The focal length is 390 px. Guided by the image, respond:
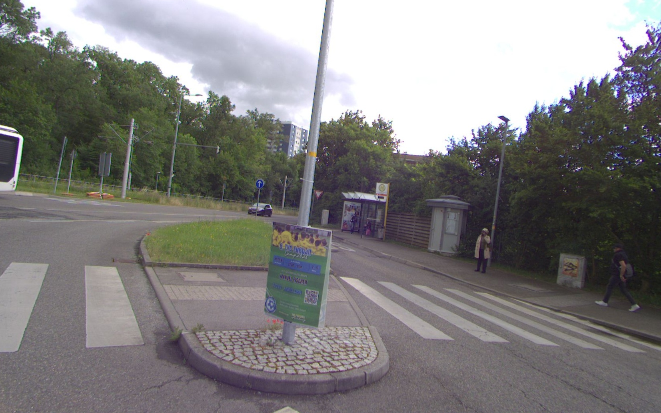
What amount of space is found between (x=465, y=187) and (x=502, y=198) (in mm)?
1986

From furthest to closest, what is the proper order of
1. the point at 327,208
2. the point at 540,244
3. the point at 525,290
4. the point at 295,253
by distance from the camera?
the point at 327,208 > the point at 540,244 > the point at 525,290 > the point at 295,253

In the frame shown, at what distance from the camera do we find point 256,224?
22.2 m

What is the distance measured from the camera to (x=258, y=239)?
1340cm

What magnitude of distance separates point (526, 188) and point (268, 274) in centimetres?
1279

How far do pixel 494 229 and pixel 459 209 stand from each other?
2.31m

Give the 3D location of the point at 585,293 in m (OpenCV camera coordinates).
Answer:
(8.55, 2.79, 12.92)

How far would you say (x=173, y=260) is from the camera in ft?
27.1

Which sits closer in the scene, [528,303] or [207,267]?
[207,267]

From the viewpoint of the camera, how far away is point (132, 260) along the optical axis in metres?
8.33

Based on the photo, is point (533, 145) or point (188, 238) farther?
point (533, 145)

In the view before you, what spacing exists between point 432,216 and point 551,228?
5.23m

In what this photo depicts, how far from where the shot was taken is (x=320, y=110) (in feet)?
13.7

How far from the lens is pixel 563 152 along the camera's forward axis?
13990 millimetres

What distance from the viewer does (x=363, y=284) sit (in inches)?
362

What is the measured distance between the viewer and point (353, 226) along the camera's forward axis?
91.8 ft

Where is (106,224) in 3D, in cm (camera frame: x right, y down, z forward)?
(-778, 62, 1397)

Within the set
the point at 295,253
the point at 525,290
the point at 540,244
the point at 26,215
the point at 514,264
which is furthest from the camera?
the point at 514,264

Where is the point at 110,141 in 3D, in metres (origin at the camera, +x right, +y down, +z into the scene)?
(-29.72, -8.41, 54.57)

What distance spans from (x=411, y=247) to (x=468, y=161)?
531 centimetres

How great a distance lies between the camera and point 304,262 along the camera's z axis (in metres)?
4.11

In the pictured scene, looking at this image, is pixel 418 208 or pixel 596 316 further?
pixel 418 208

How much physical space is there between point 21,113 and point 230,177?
3730cm
